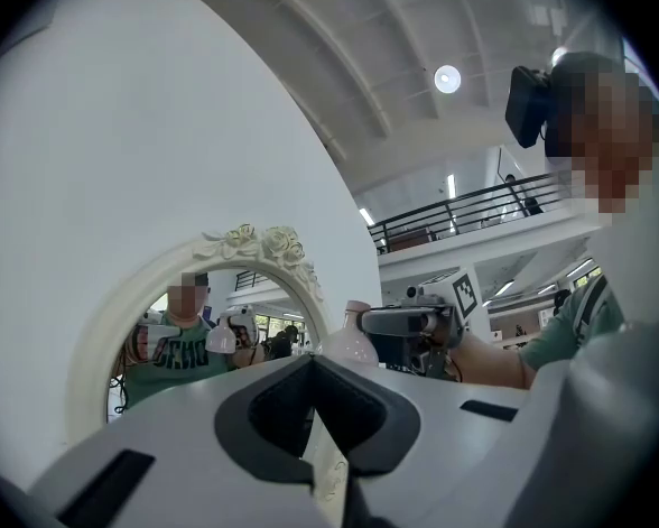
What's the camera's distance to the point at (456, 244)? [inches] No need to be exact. 102 inches
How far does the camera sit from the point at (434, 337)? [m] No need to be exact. 0.20 metres
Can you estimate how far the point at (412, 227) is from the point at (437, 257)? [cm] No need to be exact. 124 centimetres
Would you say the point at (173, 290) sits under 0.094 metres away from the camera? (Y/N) N
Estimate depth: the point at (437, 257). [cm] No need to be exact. 275 centimetres
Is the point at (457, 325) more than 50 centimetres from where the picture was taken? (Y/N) N
